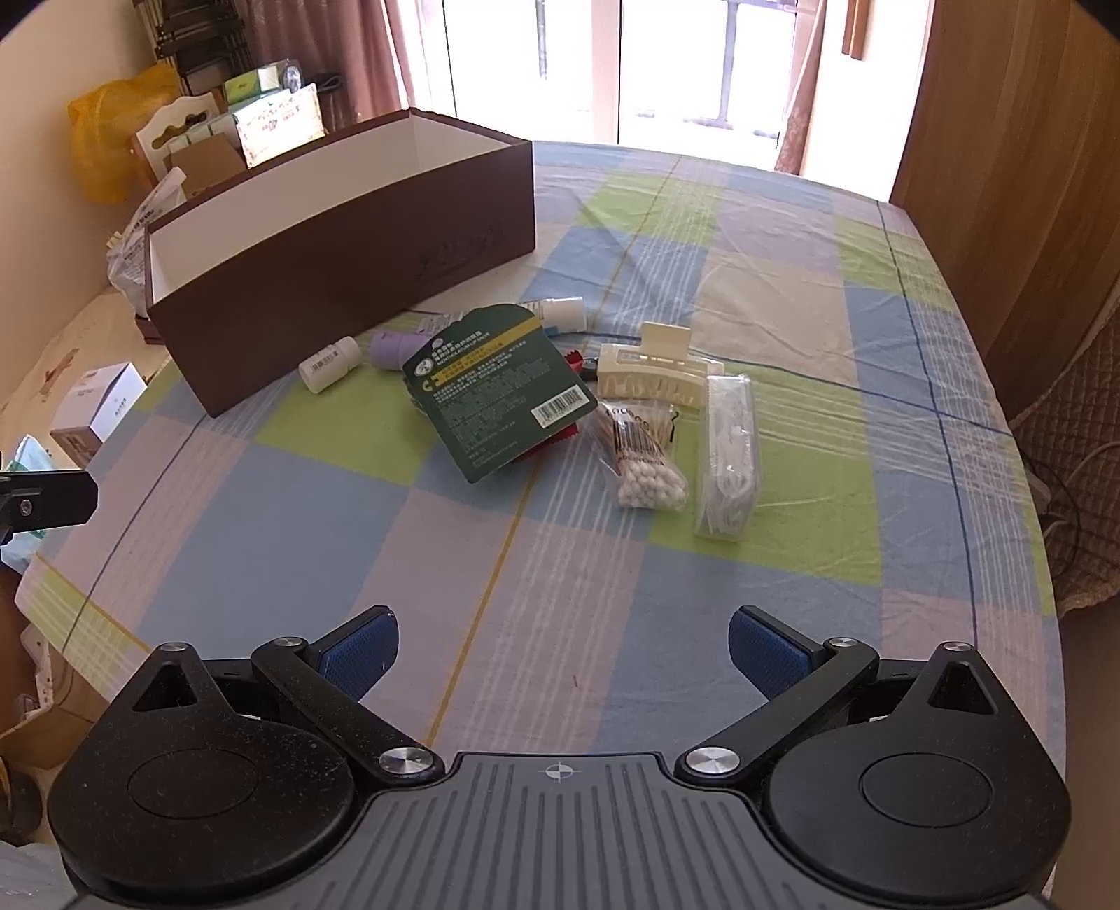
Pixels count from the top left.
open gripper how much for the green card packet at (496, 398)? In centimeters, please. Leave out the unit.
8.9

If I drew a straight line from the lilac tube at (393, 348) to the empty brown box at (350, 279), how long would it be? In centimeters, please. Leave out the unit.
7.9

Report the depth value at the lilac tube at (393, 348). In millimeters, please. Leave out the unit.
363

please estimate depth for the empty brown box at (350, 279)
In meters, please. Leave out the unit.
0.373

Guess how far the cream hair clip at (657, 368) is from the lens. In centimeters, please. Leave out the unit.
33.8

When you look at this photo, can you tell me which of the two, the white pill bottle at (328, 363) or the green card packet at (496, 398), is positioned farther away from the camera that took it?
white pill bottle

